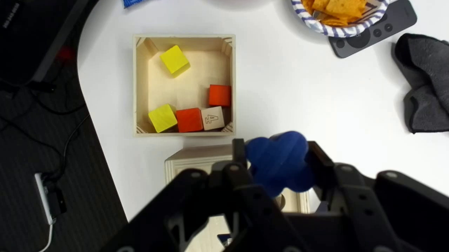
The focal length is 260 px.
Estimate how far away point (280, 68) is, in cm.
39.4
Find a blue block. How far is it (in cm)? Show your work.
Location: (280, 160)
Edge pixels: (274, 136), (284, 188)
Size in the image = √((284 - 274)² + (188 - 136)²) = 53 px
Physical size ≈ 3.0 cm
Distance = focal length · physical size / size in the image = 260 · 3.0 / 53 = 14.7 cm
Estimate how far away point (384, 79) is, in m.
0.400
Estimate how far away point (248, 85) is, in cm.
39.2
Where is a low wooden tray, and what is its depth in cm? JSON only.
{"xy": [135, 84], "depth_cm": 32.6}
